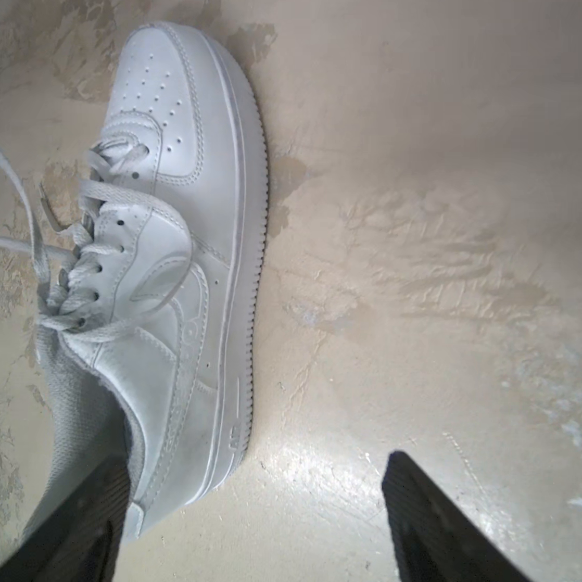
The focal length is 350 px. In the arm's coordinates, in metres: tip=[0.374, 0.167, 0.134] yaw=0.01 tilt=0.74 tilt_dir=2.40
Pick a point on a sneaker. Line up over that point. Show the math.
Sneaker: pixel (148, 305)
Where the gripper would land: (370, 377)
Offset right in the image ≈ -0.085 m
Offset up in the image ≈ 0.038 m
Image right, in the arm's axes = (cos(yaw), sin(yaw)) = (cos(0.01), sin(0.01)) = (1.000, 0.010)
Image up, in the arm's axes = (-sin(yaw), cos(yaw)) = (-0.010, 1.000)
Move = offset right * image right + offset up * image up = -0.085 * (1.000, 0.010) + 0.038 * (-0.010, 1.000) = (-0.085, 0.037) m
New position = tip + move = (0.374, 0.167) + (-0.085, 0.037) = (0.289, 0.204) m
Distance to move = sqrt((-0.085)^2 + 0.037^2) = 0.093 m
Lined up before the move (within 0.02 m)? 0.093 >= 0.02, so no
